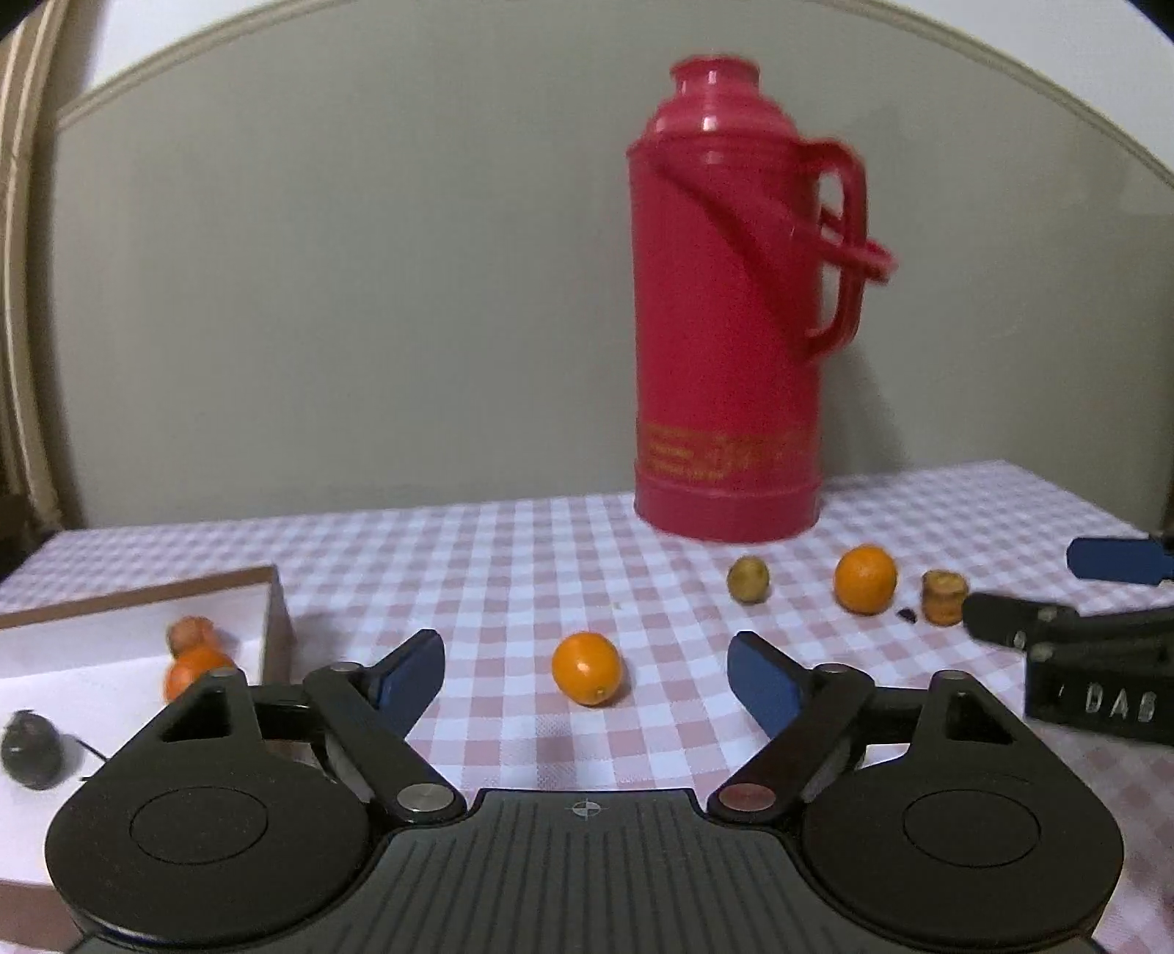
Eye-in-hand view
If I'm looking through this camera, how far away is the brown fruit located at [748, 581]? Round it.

30 cm.

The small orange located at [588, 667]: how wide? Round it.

3 cm.

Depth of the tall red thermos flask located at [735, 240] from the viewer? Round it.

31 cm.

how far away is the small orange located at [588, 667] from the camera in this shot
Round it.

23 cm.

